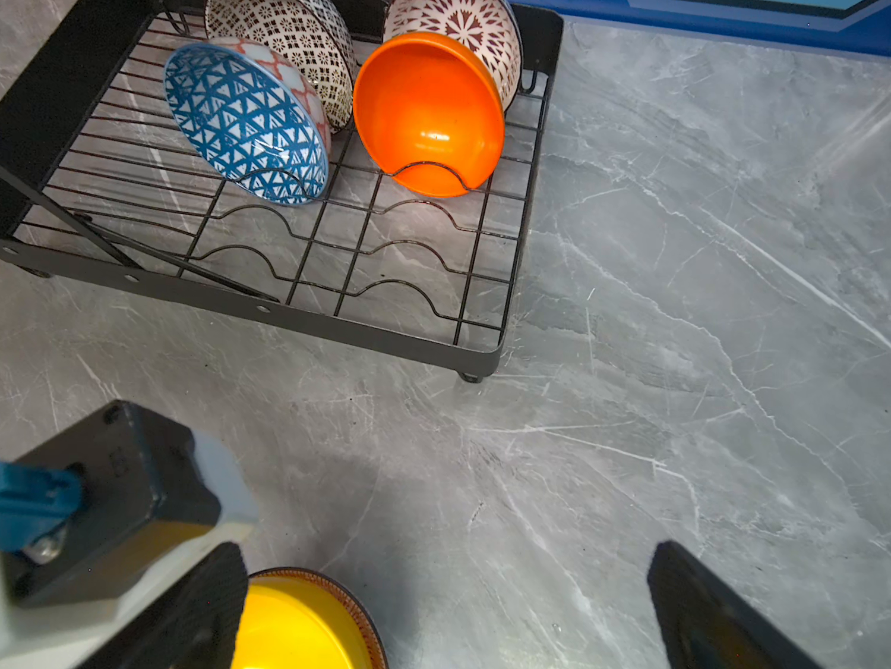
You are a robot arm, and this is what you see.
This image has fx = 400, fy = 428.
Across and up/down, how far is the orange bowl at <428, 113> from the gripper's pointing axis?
2.5 cm left, 9.5 cm up
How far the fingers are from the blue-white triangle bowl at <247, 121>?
34.8 cm
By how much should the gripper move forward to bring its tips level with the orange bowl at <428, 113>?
30.1 cm
